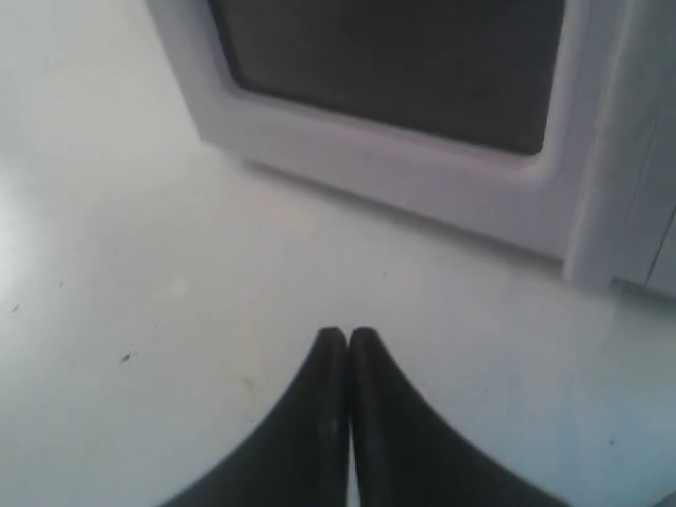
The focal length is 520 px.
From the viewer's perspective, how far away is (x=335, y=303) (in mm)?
299

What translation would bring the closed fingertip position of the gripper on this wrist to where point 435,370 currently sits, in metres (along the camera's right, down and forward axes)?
(0.050, 0.036, 0.139)

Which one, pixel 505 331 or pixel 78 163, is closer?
pixel 505 331

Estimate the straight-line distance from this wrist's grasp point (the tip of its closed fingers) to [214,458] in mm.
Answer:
152

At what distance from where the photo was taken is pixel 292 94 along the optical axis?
345 millimetres

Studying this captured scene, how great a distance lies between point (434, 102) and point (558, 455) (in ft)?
0.583

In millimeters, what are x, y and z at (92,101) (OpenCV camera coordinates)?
(-235, -126, 507)

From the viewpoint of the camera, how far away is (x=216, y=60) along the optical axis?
1.187 ft

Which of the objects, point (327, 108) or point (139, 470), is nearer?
point (139, 470)

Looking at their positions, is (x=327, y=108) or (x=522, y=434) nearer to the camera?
(x=522, y=434)

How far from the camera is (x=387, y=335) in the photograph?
0.912ft

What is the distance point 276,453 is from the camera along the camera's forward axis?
69 mm

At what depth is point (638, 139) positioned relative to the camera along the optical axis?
0.192m

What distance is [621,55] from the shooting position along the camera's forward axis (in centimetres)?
17.9

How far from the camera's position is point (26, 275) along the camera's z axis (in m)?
0.345

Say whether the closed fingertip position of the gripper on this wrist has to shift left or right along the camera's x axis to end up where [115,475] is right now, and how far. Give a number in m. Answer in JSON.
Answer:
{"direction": "left", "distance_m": 0.101}

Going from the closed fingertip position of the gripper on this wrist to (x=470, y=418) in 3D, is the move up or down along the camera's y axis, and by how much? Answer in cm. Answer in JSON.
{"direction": "down", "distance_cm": 5.3}

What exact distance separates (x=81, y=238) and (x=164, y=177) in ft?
0.247

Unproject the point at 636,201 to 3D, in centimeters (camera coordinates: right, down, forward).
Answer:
(12.0, -1.3, 21.0)

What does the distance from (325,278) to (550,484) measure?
15.6 centimetres

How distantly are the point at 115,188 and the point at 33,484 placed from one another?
8.75 inches

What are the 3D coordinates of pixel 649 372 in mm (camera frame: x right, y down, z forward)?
(146, 65, 245)

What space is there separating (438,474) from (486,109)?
0.224 metres

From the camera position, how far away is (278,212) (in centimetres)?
36.2

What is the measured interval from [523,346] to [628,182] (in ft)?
0.322
